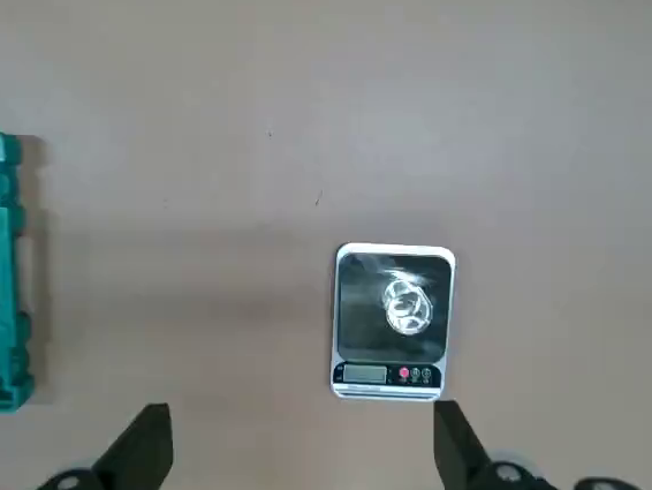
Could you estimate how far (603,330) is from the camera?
0.58 m

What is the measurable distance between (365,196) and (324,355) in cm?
21.6

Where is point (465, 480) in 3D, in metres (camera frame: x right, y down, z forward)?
(0.034, 0.056, 0.106)

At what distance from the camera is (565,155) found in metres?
0.55

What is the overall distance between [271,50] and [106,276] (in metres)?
0.35

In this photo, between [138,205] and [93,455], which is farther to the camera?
[93,455]

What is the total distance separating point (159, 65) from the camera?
1.779ft

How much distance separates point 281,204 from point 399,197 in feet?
0.48

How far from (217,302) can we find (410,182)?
0.29 meters

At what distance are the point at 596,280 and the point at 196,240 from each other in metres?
0.52

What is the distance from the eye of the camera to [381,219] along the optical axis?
0.56 meters

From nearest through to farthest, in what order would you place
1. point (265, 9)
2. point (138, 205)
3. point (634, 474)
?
1. point (265, 9)
2. point (138, 205)
3. point (634, 474)

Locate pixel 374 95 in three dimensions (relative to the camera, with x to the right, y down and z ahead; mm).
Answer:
(60, -182, 543)

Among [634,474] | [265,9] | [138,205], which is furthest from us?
[634,474]

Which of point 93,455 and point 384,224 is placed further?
point 93,455

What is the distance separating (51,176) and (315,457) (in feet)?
1.66

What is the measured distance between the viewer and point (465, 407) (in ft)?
1.96

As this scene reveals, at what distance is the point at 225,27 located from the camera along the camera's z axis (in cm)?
53.5

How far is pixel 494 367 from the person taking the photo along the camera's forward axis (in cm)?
59.0

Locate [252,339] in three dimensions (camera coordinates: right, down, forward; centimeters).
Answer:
(-9.6, 12.5, 59.0)

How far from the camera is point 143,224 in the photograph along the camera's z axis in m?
0.57

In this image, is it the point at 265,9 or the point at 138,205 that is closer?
the point at 265,9

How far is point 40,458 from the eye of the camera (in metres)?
0.62
